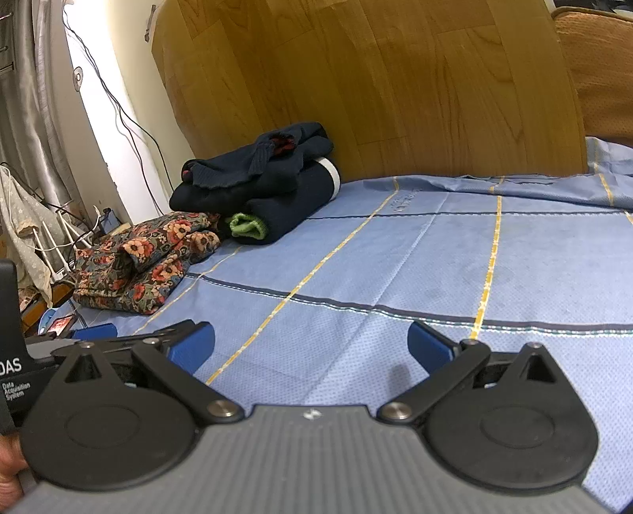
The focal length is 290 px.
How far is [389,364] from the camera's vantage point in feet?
0.47

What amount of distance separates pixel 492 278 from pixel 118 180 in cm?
81.0

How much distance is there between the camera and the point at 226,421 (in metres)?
0.05

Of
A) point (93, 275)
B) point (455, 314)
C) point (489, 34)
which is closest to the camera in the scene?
point (455, 314)

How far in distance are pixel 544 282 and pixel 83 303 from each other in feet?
1.82

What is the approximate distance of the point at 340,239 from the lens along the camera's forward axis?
298 millimetres

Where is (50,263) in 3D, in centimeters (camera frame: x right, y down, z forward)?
(-69.1, 3.4, 58.6)

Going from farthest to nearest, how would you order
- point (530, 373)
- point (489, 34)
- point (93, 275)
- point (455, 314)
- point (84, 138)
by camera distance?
1. point (84, 138)
2. point (93, 275)
3. point (489, 34)
4. point (455, 314)
5. point (530, 373)

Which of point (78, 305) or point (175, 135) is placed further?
point (175, 135)

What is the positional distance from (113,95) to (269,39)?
1.730 ft

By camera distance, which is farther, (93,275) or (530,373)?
(93,275)

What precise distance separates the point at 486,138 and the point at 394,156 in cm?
14.2

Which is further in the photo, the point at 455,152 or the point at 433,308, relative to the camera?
the point at 455,152

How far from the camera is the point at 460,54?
0.904 ft

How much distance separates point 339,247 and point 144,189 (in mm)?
657

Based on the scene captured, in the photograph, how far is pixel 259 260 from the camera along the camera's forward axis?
31.7 cm

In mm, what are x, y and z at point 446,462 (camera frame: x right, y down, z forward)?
(26, 37, 37)

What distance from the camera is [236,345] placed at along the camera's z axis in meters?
0.20

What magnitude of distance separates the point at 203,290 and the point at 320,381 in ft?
0.62

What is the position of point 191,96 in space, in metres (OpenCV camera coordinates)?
(-0.234, -0.331, 0.535)

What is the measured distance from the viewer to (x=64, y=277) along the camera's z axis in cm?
58.2

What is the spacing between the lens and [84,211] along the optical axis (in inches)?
34.38

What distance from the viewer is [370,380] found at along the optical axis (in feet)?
0.45
